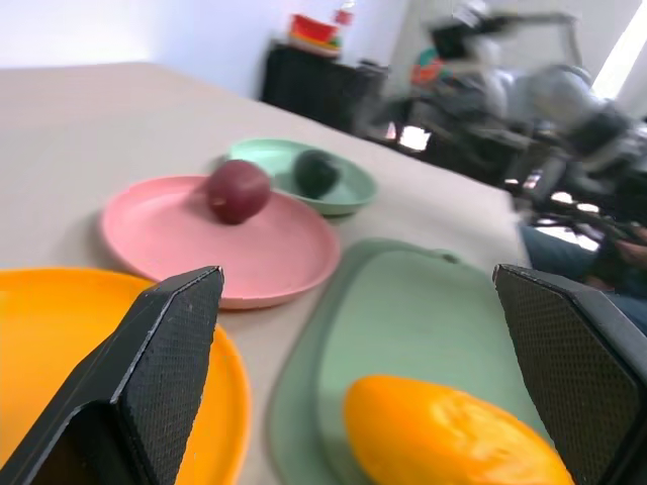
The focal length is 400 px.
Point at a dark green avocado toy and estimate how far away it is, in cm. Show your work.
Position in the image: (316, 172)
Endpoints: (295, 162), (334, 186)
Span in the image = sqrt((334 - 295)^2 + (186 - 162)^2) = 46 px
True span: about 5.3 cm
Depth = focal length * true span / span in the image = 400 * 5.3 / 46 = 46.1 cm
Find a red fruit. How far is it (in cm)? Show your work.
Position in the image: (239, 189)
Endpoints: (213, 214), (260, 167)
Span in the image = sqrt((260 - 213)^2 + (214 - 167)^2) = 66 px
True span: about 6.4 cm
Depth = focal length * true span / span in the image = 400 * 6.4 / 66 = 38.8 cm
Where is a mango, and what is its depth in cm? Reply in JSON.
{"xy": [455, 434], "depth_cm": 17.0}
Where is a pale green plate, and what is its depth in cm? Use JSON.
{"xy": [349, 191], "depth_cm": 51.3}
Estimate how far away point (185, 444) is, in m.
0.077
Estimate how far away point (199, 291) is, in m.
0.086
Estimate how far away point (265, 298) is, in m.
0.269
